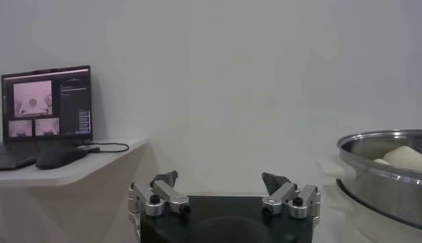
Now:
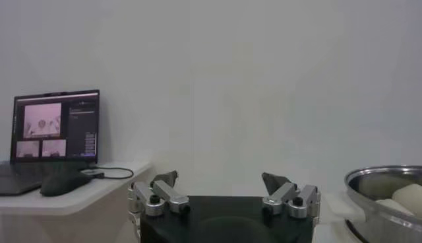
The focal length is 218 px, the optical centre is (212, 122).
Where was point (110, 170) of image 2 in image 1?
[105, 145]
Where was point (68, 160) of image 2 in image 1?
[63, 138]
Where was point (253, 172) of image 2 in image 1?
[248, 144]
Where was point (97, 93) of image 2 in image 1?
[88, 69]
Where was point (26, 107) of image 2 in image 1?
[15, 85]
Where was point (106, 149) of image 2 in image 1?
[101, 126]
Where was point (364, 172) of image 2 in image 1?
[357, 137]
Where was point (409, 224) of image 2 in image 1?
[398, 177]
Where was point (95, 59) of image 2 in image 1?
[83, 34]
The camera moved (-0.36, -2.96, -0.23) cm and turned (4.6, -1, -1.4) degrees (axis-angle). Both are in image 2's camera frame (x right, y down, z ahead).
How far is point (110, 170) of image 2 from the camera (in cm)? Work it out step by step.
In image 1: (105, 145)
Lens distortion: small
Corrected for the turn = (105, 145) rotated by (-4.6, 1, 1.4) degrees = (108, 160)
Parallax in y = 160 - 170 = -10 px
Pixels from centre = 160 - 122 = 38 px
Depth = (focal length * move down - pixels from centre * move ahead) / parallax = (218 * (-2.96) - 38 * (-0.23)) / (-10) = (-645.28 - (-8.74)) / (-10) = -636.54 / (-10) = 63.7 cm
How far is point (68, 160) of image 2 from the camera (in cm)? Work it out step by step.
In image 1: (63, 138)
Lens distortion: small
Corrected for the turn = (63, 138) rotated by (-4.6, 1, 1.4) degrees = (67, 152)
Parallax in y = 152 - 160 = -8 px, too small to triangulate
Depth by eye ~ 73.7 cm
